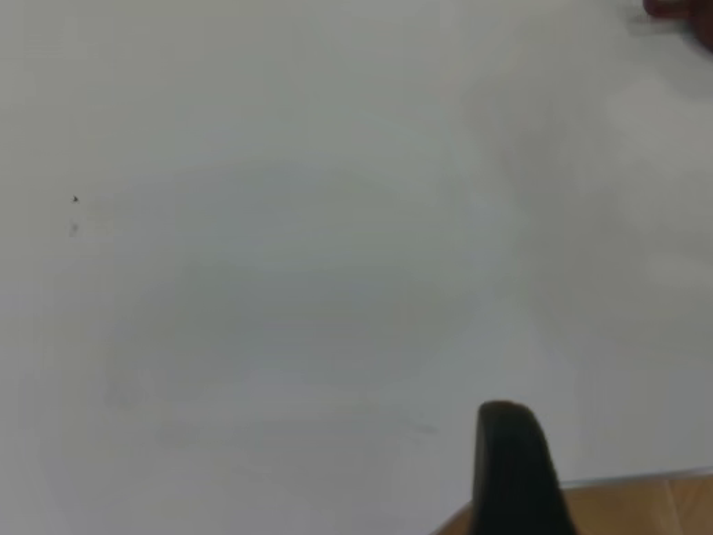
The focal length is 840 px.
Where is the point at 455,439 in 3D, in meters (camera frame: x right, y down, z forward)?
(0.013, 0.023, 0.111)

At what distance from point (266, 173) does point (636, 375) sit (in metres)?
0.260

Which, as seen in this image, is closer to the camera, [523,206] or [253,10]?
[523,206]

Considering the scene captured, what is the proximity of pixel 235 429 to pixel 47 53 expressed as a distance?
1.024 ft

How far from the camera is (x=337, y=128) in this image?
0.567m

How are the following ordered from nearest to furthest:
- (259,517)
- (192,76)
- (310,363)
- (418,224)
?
(259,517)
(310,363)
(418,224)
(192,76)

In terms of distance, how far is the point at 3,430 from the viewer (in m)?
0.476

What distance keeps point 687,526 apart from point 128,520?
3.534ft

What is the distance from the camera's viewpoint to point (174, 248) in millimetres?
527

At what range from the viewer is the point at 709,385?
0.479 meters

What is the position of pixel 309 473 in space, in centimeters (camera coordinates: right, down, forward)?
(-2.6, 11.2, 46.1)

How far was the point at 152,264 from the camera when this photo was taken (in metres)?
0.522

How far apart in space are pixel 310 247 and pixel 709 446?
0.834ft

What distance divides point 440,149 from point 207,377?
0.212 metres

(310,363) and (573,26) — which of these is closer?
(310,363)

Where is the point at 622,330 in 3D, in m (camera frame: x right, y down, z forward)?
(0.156, 0.037, 0.495)

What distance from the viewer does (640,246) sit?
20.50 inches

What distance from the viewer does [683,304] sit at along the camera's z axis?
0.502 metres

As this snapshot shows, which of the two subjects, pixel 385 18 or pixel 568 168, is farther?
pixel 385 18

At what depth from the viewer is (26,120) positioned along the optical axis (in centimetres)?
57.4

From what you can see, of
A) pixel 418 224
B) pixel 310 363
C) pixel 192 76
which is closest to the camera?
pixel 310 363

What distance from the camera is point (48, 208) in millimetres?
542

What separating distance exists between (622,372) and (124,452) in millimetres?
283
